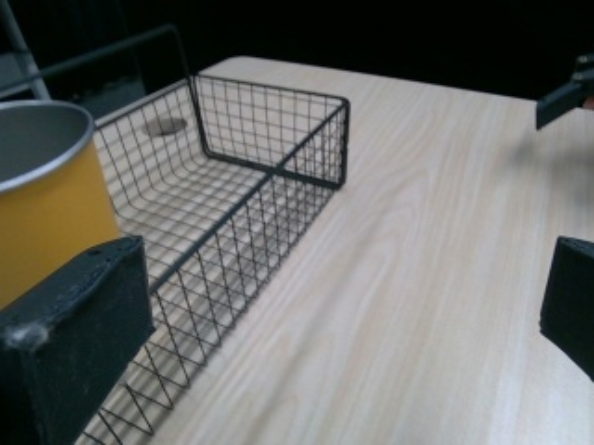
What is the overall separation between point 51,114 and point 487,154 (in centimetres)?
35.2

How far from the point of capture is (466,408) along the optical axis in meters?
0.192

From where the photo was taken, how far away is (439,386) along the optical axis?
201 mm

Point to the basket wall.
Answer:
[288,171]

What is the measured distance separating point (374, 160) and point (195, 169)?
0.166 meters

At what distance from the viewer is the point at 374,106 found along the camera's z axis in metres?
0.474

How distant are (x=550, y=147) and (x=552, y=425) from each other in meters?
0.292

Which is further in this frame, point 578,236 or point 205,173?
point 205,173

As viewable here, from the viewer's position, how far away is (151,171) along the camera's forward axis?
374mm

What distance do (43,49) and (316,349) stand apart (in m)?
2.380

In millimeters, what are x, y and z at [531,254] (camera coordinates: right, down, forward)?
(162, 22, 272)

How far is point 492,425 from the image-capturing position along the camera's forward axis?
0.607 feet

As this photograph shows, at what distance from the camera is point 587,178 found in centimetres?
34.0

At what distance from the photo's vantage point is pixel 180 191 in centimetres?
34.6

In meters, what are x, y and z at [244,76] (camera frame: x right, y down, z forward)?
(-0.074, -0.205, 0.568)

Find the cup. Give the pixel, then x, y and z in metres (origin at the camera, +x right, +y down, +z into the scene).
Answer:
(10, 208), at (-0.106, -0.005, 0.152)

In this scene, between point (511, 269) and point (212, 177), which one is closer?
point (511, 269)

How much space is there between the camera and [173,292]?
10.20 inches

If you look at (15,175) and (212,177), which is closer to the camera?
(15,175)
